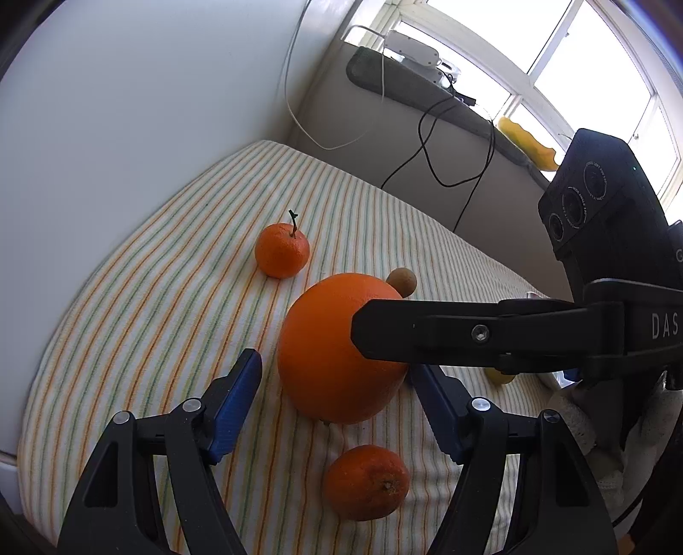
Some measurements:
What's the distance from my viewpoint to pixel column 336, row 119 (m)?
That's 0.432 meters.
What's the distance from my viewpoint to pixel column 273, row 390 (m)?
That's 0.123 meters.
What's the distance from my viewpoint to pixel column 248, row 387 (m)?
That's 0.094 meters.
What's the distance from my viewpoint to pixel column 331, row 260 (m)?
That's 0.209 meters.
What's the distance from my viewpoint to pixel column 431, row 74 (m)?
That's 0.375 meters.
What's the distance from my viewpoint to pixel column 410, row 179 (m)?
That's 0.497 meters.
